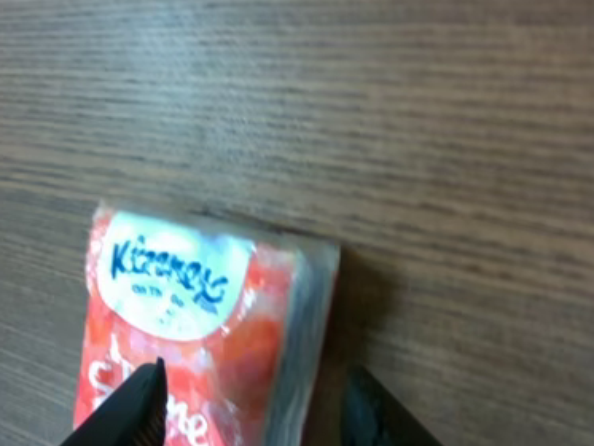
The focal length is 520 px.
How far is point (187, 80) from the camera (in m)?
0.138
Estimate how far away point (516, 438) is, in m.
0.105
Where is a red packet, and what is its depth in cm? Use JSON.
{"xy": [211, 289], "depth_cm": 10.9}
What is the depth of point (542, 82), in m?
0.102
